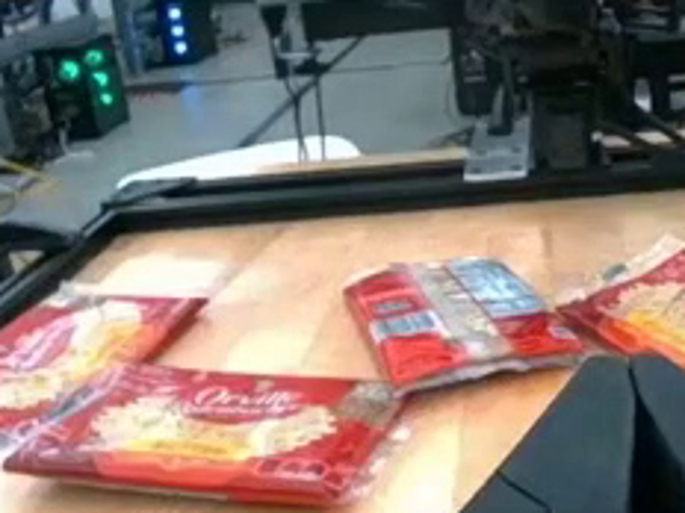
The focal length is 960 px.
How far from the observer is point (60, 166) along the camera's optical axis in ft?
14.341

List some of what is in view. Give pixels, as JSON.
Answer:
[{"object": "table", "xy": [565, 343]}]

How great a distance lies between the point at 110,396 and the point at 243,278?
0.609ft

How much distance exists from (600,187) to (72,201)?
10.761ft

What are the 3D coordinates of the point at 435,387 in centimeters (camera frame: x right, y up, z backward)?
(4.8, -6.6, -48.4)

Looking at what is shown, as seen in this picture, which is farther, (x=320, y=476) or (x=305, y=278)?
(x=305, y=278)

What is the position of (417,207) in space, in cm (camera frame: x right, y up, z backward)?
(6.1, 3.8, -75.7)

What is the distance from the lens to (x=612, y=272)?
0.550 m

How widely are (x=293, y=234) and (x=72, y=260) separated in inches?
6.12

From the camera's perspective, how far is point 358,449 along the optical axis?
0.426 m

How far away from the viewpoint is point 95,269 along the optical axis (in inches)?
29.03

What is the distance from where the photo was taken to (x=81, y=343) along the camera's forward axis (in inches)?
23.04

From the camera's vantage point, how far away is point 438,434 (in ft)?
1.455

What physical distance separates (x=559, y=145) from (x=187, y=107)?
4.670 meters

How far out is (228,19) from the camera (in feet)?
18.561

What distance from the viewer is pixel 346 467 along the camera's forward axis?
41.3cm

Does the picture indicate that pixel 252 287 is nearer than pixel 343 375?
No

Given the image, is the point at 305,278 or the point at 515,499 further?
the point at 305,278
